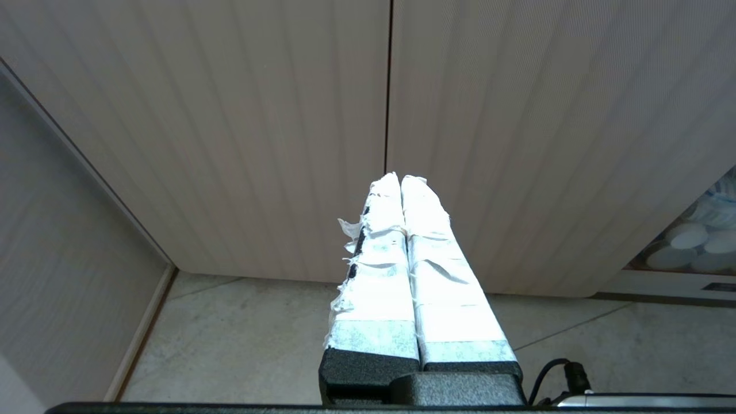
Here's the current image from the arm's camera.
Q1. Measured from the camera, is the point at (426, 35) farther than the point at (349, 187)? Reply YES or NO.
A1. NO.

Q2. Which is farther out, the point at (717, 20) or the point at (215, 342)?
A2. The point at (215, 342).

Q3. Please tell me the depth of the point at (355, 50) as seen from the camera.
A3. 36.5 cm.

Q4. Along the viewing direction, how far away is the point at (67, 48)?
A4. 38.9 cm.

